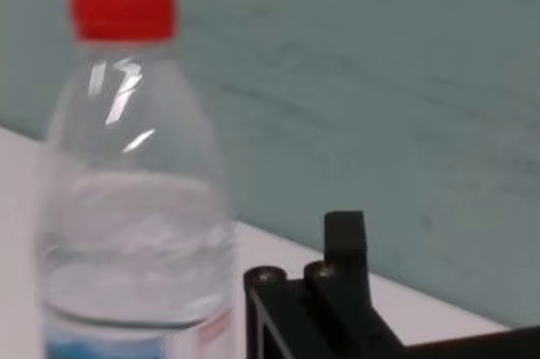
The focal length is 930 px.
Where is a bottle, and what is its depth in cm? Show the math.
Location: (136, 224)
Endpoints: (38, 216), (228, 214)
Size in pixels = sqrt((228 - 38)^2 + (216 - 214)^2) = 190 px
Actual size: about 5.9 cm
Distance from the camera = focal length * actual size / size in pixels = 930 * 5.9 / 190 = 28.9 cm
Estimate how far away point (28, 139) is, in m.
0.92
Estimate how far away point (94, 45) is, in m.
0.29
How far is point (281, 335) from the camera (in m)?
0.12
